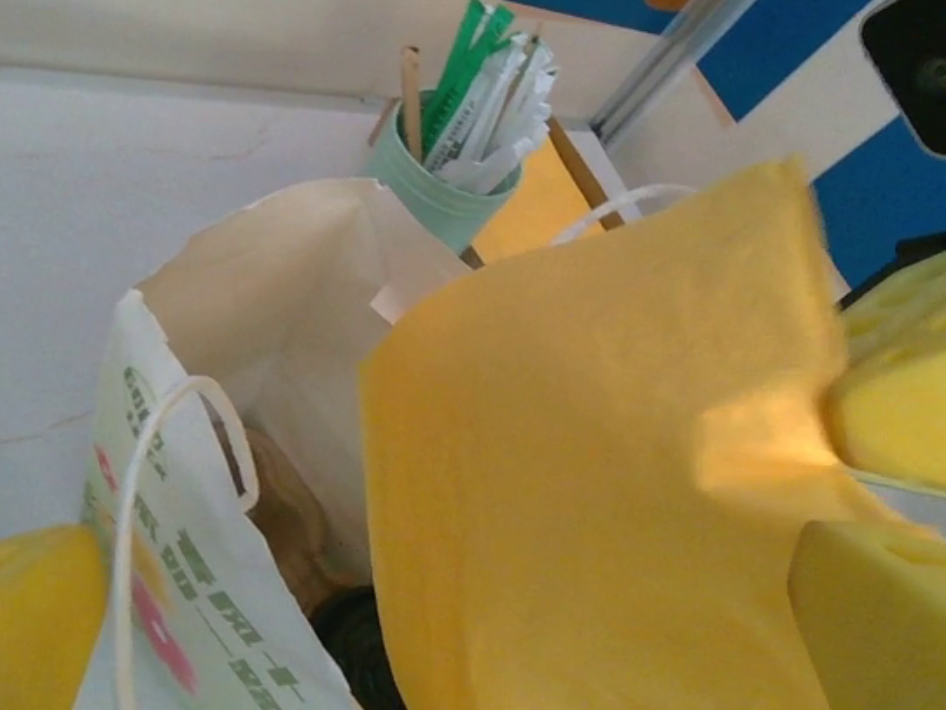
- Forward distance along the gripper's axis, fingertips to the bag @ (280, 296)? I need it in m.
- 0.202 m
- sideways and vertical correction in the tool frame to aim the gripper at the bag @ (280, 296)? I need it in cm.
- left 7.0 cm / down 5.5 cm
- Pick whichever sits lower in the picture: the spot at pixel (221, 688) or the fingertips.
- the spot at pixel (221, 688)
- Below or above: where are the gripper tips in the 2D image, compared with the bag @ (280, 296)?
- below
